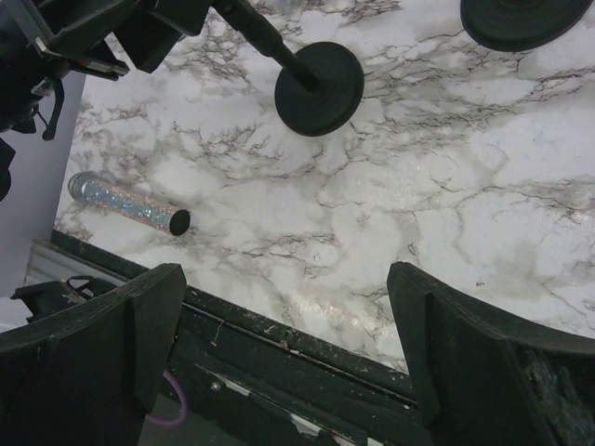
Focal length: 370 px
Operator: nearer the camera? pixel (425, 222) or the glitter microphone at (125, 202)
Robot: Pixel (425, 222)
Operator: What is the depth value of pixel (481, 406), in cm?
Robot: 7.5cm
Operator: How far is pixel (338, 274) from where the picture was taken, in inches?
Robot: 15.9in
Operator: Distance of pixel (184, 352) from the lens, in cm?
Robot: 49.3cm
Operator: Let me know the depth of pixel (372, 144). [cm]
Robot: 39.9cm
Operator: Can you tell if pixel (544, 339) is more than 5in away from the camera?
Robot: Nope
